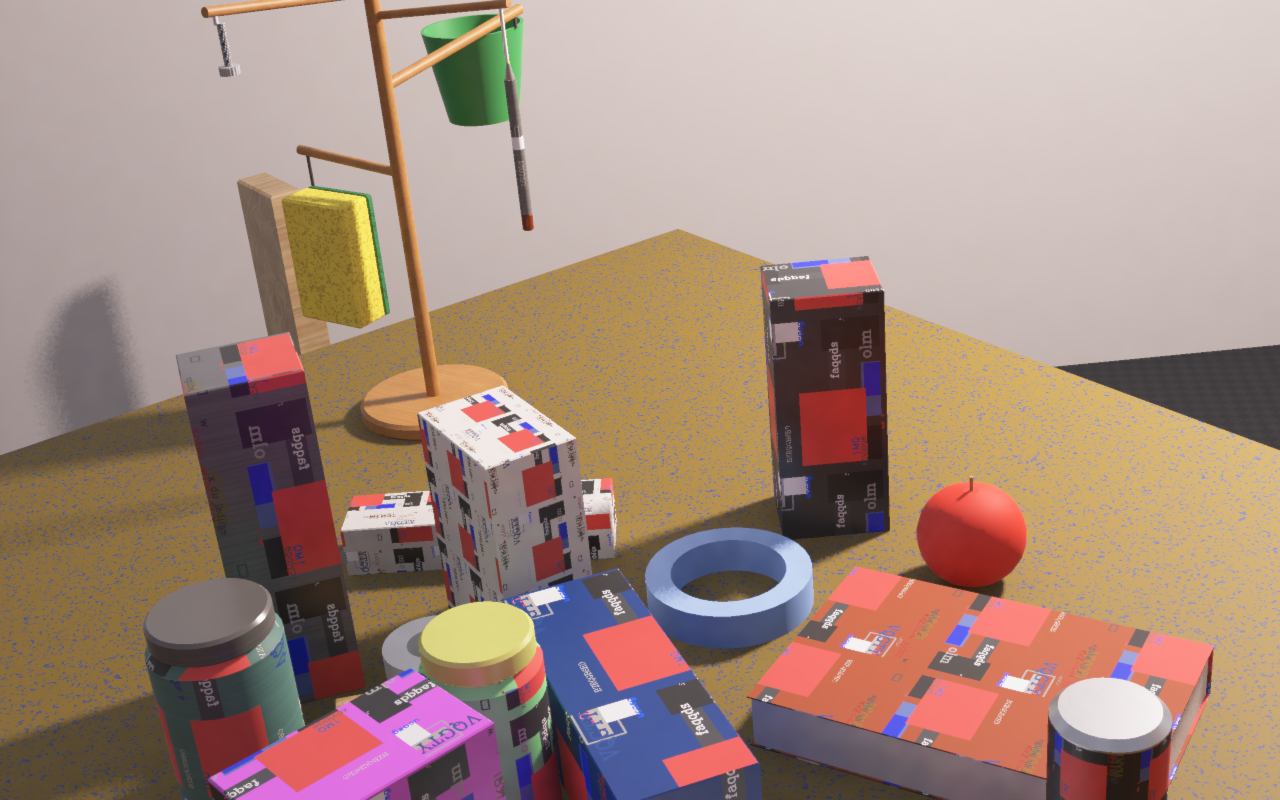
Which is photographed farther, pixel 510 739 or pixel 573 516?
pixel 573 516

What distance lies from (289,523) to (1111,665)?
0.480m

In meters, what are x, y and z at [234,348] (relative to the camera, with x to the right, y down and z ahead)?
(-0.240, -0.030, 0.959)

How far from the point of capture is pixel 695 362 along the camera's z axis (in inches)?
55.78

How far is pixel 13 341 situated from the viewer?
10.847ft

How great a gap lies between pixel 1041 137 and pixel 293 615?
2534 mm

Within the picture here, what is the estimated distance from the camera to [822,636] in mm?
963

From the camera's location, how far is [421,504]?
1148mm

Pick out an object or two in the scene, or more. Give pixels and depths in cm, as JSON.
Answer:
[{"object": "jar", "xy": [219, 677], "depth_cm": 86.0}, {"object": "bolt", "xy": [228, 64], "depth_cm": 111.6}]

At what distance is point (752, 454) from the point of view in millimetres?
1252

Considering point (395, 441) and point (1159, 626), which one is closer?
point (1159, 626)

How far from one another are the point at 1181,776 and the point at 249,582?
522 mm

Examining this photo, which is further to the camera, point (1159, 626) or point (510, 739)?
point (1159, 626)

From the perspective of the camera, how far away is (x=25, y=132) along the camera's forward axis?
312.3 centimetres

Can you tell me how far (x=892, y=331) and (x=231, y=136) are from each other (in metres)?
2.034

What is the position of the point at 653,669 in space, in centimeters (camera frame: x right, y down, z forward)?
(0.7, 14.7, 88.4)

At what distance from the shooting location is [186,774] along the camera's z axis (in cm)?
89.4

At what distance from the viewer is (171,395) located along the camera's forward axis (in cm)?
337.2
